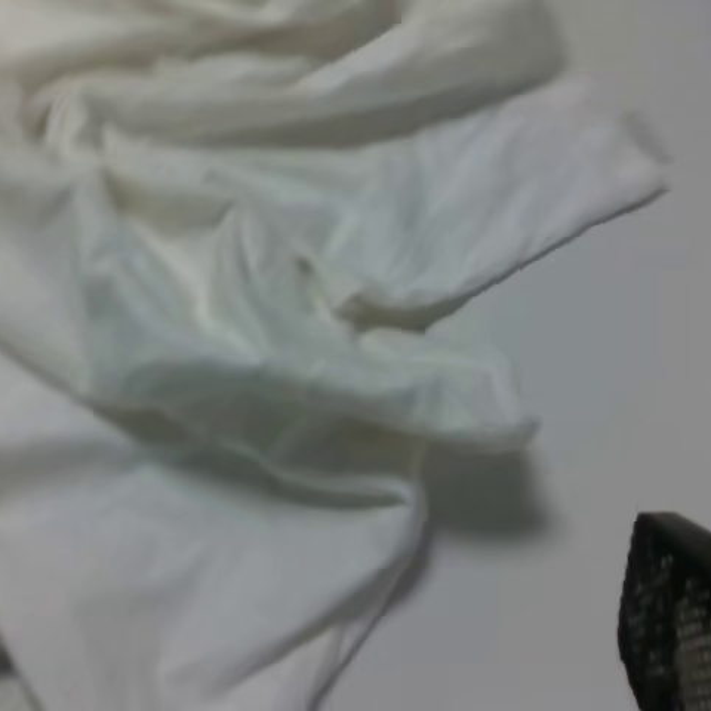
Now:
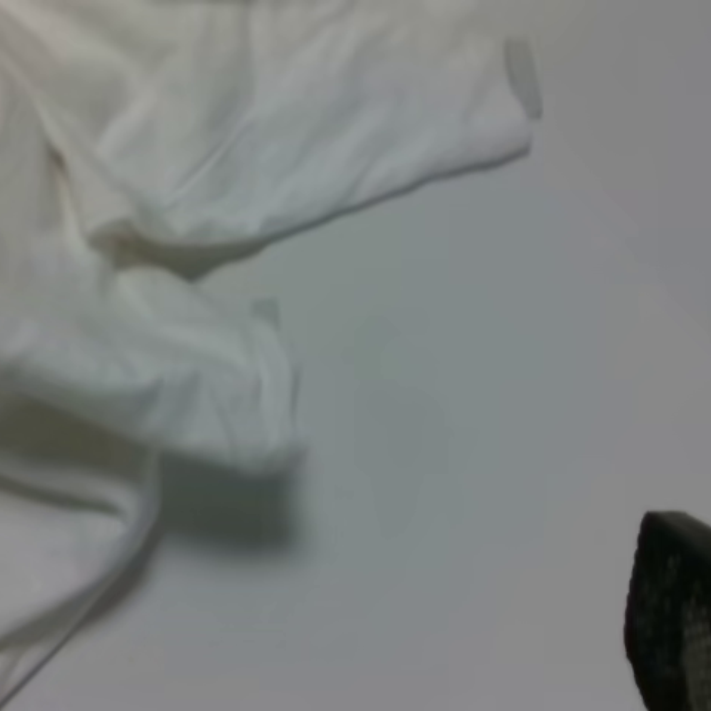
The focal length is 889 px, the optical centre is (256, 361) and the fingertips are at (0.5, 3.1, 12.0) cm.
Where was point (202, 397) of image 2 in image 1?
[447, 394]
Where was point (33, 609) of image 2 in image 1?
[348, 588]
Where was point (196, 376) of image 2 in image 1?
[439, 380]
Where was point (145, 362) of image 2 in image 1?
[401, 373]
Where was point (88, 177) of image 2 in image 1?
[327, 271]
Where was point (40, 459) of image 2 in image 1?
[336, 469]
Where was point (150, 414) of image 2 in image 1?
[413, 410]
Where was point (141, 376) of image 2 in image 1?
[401, 382]
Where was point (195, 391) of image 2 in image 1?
[441, 390]
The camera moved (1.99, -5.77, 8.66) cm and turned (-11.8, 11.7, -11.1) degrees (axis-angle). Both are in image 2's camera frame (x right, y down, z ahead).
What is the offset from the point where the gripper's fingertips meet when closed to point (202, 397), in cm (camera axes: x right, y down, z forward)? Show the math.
Match in image 1: (447, 394)
Lens distortion: small
Without the rotation = (447, 394) rotated by (11.8, -11.7, 11.1) degrees = (272, 230)
Parallax in y = 230 − 397 = -167 px
Pixels from centre = 230 − 361 = -131 px
Depth = (focal length × move down − pixels from centre × move ahead) ÷ parallax = (889 × (-5.77) − (-131) × 8.66) ÷ (-167) = (-5129.53 − (-1134.46)) ÷ (-167) = -3995.07 ÷ (-167) = 23.9 cm
Right of the camera = (x − centre x) × depth ÷ focal length = (202 − 256) × 23.9 ÷ 889 = -1.5 cm
Down from the camera = (y − centre y) × depth ÷ focal length = (397 − 361) × 23.9 ÷ 889 = 1.0 cm
Offset = (right, down, depth) − fingertips = (-1.5, 1.0, 23.9) − (0.5, 3.1, 12.0) = (-2.0, -2.1, 11.9) cm
Between the fingers? no
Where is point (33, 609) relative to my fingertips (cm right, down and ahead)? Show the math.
Match in image 1: (348, 588)
Lens distortion: small
Without the rotation = (348, 588) rotated by (11.8, -11.7, 11.1) degrees = (139, 397)
Parallax in y = 397 − 609 = -212 px
Pixels from centre = 397 − 361 = 36 px
Depth = (focal length × move down − pixels from centre × move ahead) ÷ parallax = (889 × (-5.77) − 36 × 8.66) ÷ (-212) = (-5129.53 − 311.76) ÷ (-212) = -5441.29 ÷ (-212) = 25.7 cm
Right of the camera = (x − centre x) × depth ÷ focal length = (33 − 256) × 25.7 ÷ 889 = -6.4 cm
Down from the camera = (y − centre y) × depth ÷ focal length = (609 − 361) × 25.7 ÷ 889 = 7.2 cm
Offset = (right, down, depth) − fingertips = (-6.4, 7.2, 25.7) − (0.5, 3.1, 12.0) = (-6.9, 4.1, 13.7) cm
Between the fingers? no
